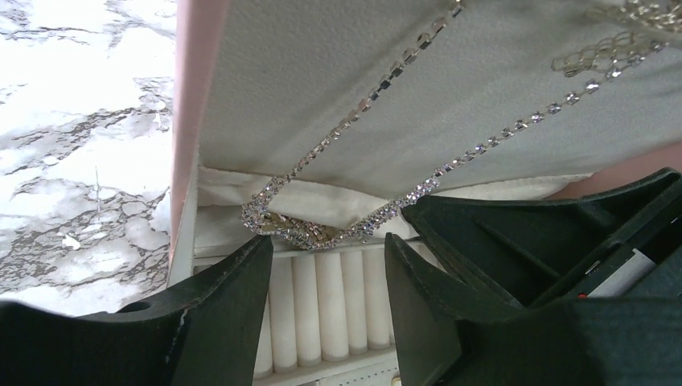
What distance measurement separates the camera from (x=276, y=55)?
0.241ft

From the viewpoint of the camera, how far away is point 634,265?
0.426ft

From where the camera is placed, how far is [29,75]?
0.191m

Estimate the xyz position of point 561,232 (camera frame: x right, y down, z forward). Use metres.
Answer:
(0.101, 0.016, 0.160)

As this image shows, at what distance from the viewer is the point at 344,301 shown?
191 mm

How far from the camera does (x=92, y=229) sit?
19.7cm

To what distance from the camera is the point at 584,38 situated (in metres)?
0.081

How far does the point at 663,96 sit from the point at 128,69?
265mm

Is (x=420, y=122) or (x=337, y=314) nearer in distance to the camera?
(x=420, y=122)

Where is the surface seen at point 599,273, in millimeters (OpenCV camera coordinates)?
(98, 29, 132)

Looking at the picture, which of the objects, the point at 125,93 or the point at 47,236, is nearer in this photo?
the point at 47,236

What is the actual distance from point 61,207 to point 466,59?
220mm

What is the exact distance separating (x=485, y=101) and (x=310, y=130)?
0.053 m

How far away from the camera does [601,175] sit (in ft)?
0.662

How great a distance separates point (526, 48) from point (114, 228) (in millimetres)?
222

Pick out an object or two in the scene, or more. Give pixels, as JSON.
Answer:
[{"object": "white ring rolls", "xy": [330, 305]}, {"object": "sparkling silver chain", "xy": [353, 117]}]

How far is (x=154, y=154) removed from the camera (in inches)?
8.49

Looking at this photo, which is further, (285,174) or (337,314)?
(337,314)
